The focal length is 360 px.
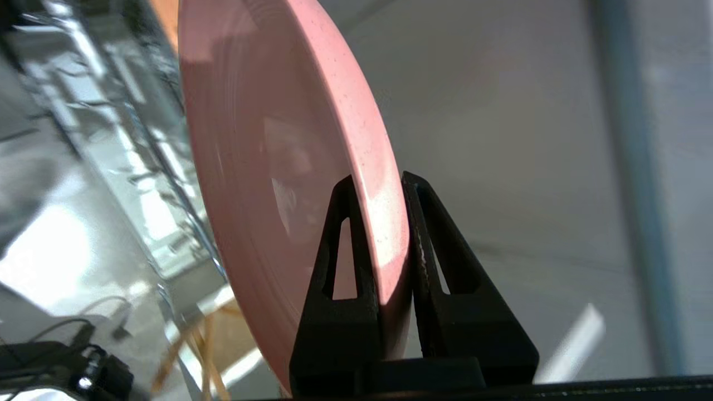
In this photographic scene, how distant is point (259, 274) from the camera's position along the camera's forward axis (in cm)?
24.4

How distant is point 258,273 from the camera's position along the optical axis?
24.4 centimetres

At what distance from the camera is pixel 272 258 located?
240 mm

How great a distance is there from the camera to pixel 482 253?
48.3 cm

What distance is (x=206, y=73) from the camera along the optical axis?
0.22 metres
